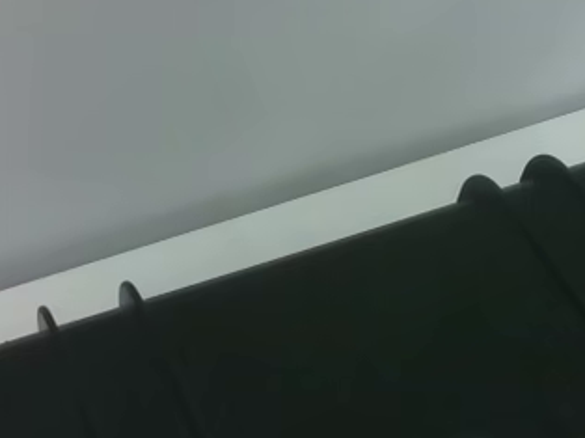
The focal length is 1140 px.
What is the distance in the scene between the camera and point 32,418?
14.04 inches

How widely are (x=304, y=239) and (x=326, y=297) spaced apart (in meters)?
0.161

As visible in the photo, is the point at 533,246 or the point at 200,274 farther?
the point at 200,274

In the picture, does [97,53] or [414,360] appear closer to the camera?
[414,360]

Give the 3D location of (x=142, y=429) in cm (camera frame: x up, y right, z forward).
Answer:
(-6.6, -4.7, 35.4)

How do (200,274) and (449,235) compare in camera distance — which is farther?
(200,274)

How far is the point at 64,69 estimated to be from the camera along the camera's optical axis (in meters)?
0.459

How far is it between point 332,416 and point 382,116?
0.241m

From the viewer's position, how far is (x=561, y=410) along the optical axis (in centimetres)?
35.9

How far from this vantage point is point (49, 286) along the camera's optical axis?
1.733ft

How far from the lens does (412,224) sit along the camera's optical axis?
407mm

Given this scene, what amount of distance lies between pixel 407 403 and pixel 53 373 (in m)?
0.114

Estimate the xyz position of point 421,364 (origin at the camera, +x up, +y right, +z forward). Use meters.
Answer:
(-0.047, 0.042, 0.369)

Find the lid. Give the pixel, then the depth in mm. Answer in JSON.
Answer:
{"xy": [431, 412], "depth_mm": 358}

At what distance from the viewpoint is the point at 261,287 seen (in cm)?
38.7

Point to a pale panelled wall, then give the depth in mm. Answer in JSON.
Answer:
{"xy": [246, 19], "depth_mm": 483}

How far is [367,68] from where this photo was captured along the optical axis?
21.13 inches

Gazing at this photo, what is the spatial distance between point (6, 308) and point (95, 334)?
6.28 inches

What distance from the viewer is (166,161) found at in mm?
522
